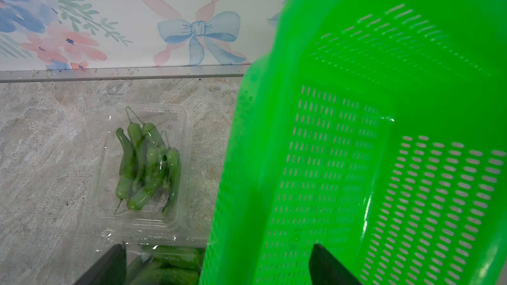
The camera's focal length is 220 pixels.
How far are the pincers' tips from the green basket at (384, 161)? Roughly is fine. Reply in plain English.
The distance from the fingertips to the green basket at (384, 161) is 25 cm.
